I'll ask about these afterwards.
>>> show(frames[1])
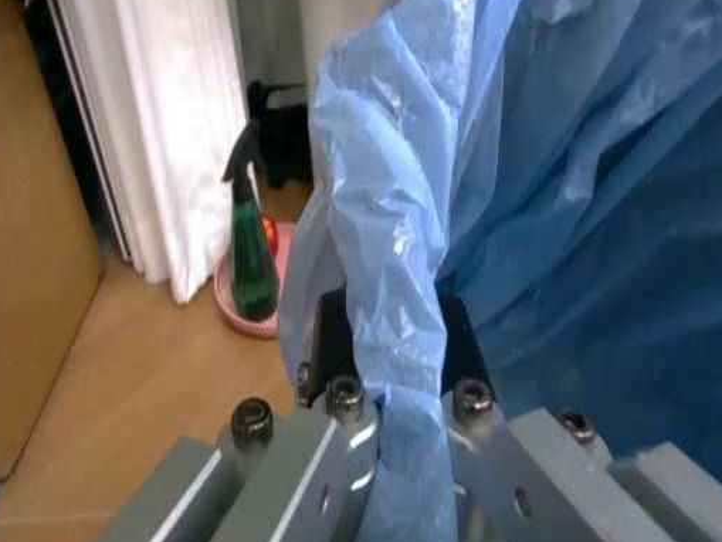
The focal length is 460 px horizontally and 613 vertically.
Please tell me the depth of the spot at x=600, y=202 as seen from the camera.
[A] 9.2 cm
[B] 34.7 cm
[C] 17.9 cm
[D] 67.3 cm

[C] 17.9 cm

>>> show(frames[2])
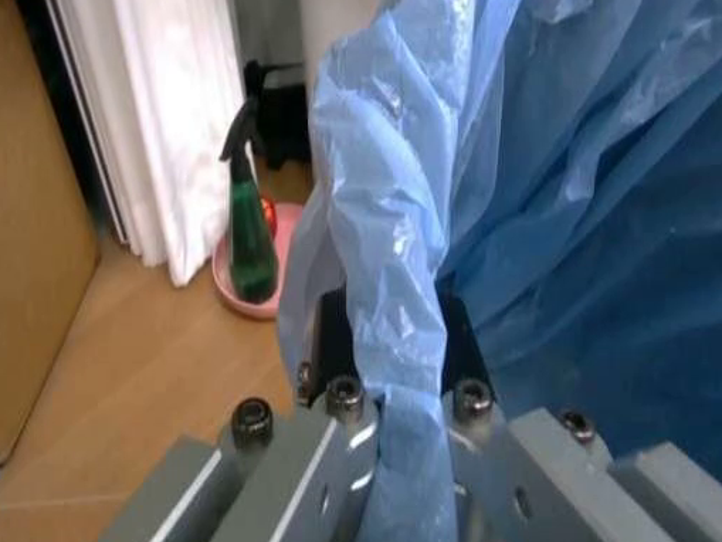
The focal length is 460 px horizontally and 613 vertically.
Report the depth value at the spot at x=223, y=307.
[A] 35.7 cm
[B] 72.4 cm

[B] 72.4 cm

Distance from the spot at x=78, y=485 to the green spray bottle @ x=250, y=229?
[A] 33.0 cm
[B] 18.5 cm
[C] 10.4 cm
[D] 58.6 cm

[A] 33.0 cm

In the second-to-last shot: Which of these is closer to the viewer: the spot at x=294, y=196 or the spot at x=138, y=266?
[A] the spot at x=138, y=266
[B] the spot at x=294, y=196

[A] the spot at x=138, y=266

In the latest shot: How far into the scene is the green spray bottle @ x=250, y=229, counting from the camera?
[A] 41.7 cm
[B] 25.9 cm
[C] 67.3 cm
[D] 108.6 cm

[C] 67.3 cm

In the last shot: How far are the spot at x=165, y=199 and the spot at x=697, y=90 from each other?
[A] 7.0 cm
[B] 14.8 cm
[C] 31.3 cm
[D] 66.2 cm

[D] 66.2 cm

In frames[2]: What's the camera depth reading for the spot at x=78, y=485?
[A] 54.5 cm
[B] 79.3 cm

[A] 54.5 cm

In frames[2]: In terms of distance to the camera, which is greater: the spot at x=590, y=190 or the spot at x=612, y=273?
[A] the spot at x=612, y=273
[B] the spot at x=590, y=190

[A] the spot at x=612, y=273

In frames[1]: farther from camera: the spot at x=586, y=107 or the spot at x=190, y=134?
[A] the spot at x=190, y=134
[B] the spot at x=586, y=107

[A] the spot at x=190, y=134

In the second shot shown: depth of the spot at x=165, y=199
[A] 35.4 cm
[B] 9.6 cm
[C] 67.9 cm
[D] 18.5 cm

[C] 67.9 cm

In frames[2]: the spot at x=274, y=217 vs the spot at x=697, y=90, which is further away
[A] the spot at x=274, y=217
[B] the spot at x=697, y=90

[A] the spot at x=274, y=217

